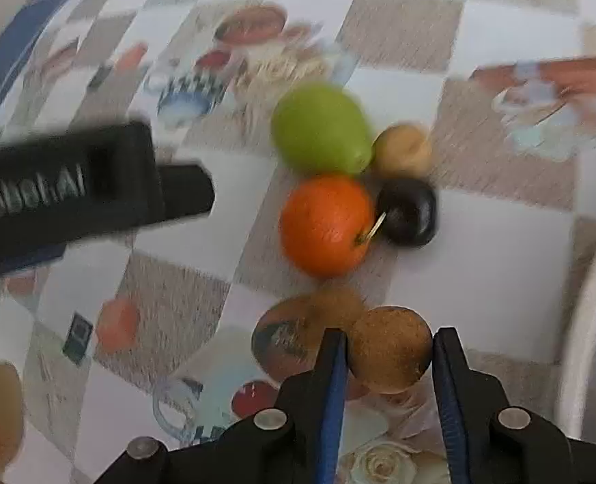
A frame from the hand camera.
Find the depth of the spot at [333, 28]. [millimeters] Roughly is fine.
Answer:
roughly 217 mm
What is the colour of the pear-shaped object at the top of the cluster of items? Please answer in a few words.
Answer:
Yellowish green.
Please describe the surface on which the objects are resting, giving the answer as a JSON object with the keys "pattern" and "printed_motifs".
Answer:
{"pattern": "checkered, with pale and greyish-beige squares", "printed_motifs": ["cups", "flowers"]}
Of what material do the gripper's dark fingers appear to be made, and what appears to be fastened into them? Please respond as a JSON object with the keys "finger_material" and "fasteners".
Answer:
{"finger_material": "plastic", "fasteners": "round metal screws or bolts"}
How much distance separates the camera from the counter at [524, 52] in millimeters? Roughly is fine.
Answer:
roughly 170 mm
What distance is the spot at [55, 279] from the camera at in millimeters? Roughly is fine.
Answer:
roughly 225 mm
